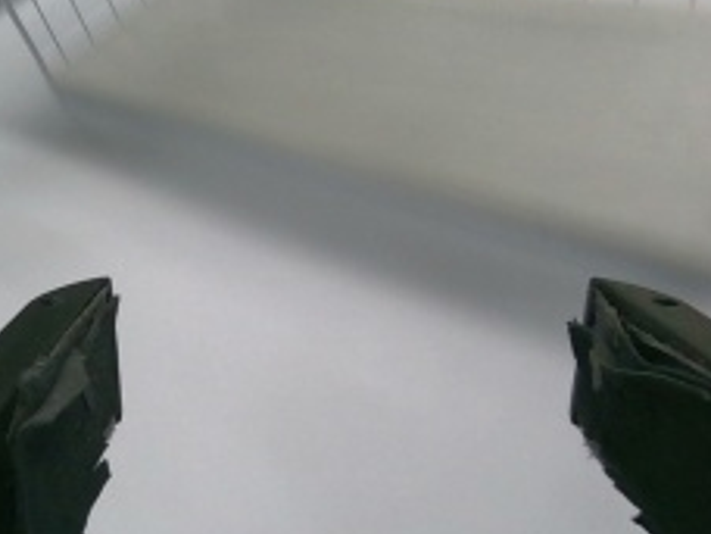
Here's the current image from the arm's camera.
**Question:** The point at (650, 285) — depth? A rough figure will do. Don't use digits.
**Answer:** two hundred thirty-six millimetres

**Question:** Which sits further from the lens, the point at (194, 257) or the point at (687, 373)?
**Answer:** the point at (194, 257)

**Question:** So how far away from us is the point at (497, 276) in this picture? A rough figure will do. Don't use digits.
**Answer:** two hundred forty-nine millimetres

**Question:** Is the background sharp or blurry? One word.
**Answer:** Blurry

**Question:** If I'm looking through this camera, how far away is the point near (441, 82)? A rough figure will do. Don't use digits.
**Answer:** three hundred twenty millimetres

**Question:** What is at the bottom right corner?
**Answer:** A dark, ragged gripper finger

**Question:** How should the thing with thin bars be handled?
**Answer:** Approach it slowly and avoid snagging or bending the thin bars.

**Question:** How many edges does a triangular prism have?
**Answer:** Nine edges

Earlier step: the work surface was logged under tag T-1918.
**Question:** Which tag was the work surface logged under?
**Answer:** The work surface was logged under tag T-1918.

